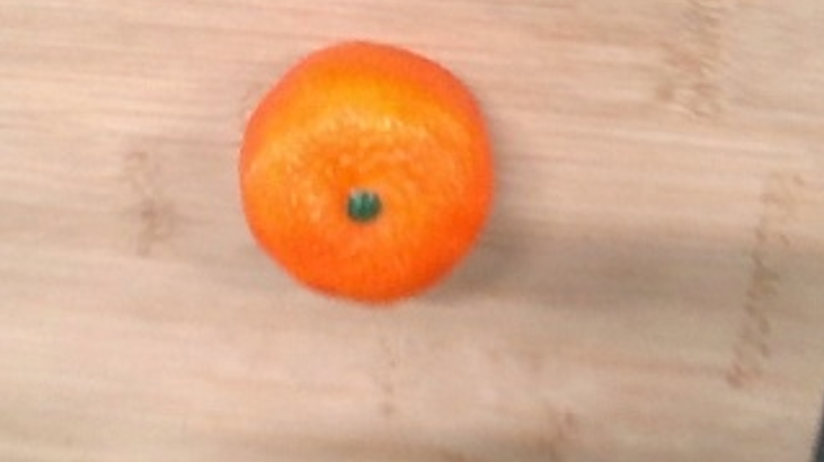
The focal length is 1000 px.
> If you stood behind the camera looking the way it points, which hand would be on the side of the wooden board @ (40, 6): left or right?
left
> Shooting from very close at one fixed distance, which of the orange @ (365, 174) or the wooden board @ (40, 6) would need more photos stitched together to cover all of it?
the wooden board
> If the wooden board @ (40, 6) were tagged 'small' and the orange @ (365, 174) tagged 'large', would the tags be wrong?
yes
